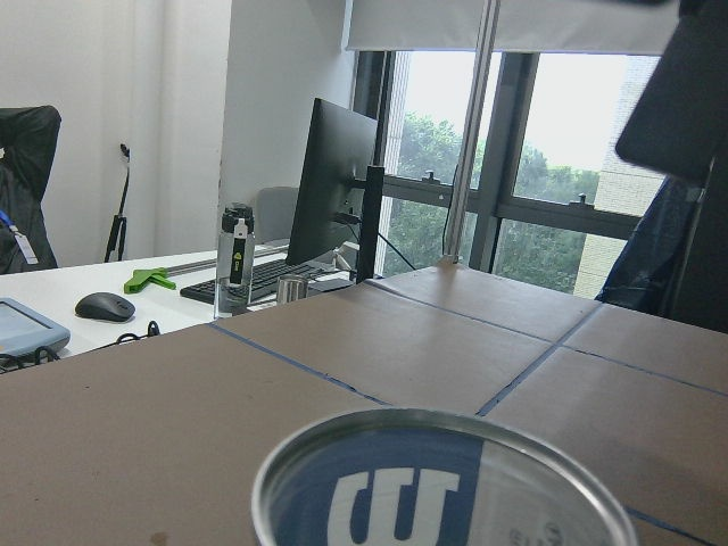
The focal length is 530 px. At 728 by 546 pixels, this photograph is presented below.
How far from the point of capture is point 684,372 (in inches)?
32.47

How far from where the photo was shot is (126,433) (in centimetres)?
47.6

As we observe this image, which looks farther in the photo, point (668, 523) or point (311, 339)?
point (311, 339)

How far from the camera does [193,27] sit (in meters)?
2.291

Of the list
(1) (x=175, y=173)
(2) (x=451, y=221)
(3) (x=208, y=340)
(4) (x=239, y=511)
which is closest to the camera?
(4) (x=239, y=511)

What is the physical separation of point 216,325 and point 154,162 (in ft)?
6.715

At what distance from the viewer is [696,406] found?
0.702 metres

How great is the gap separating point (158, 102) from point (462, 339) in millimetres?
2173

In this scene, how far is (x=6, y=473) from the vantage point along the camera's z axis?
404 mm

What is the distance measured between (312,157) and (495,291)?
0.505 m

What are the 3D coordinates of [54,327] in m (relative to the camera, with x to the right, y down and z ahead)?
(-0.503, 0.083, 0.856)

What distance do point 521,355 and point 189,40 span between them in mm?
2152

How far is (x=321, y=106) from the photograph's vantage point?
0.974m

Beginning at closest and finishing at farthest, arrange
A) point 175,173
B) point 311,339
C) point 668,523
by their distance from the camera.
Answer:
point 668,523 → point 311,339 → point 175,173

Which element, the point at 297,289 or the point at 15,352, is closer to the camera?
the point at 15,352

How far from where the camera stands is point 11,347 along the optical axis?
2.538 ft

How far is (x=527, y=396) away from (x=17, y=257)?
1375 millimetres

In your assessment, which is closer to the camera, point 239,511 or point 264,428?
point 239,511

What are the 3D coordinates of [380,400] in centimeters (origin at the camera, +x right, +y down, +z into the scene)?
(1.8, 14.2, 60.4)

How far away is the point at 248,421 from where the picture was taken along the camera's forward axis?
0.524 metres

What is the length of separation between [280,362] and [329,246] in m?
0.588

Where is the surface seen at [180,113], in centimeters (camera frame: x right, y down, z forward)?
(-84.2, -74.5, 241.9)

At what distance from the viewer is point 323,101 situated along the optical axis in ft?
3.215
